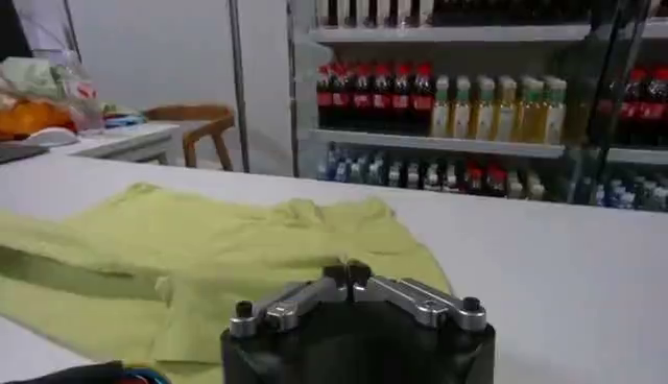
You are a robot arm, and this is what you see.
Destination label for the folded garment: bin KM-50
[request] Work out whether the spot at pixel (99, 113) or the spot at pixel (143, 29) is the more distant one.
[reply] The spot at pixel (143, 29).
[request] Tell me how much more distant the spot at pixel (318, 105) is than the shirt near (210, 250).
[reply] 0.95 metres.
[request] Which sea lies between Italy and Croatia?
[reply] The Adriatic Sea
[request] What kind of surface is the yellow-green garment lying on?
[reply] It is lying on a plain white tabletop.
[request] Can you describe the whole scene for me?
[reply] A yellow-green garment is spread out on a white table, with a gripper reaching in from the bottom of the view. Behind the table are shelves lined with bottled drinks, some dark with red caps and others golden. On the left there is a wooden chair and another white surface with assorted items on it.
[request] How far back from the lens is the spot at pixel (291, 61)?
[reply] 1.19 metres.
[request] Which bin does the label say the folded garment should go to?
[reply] The folded garment should go to bin KM-50.
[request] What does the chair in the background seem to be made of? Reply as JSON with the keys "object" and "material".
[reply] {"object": "chair", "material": "wood"}
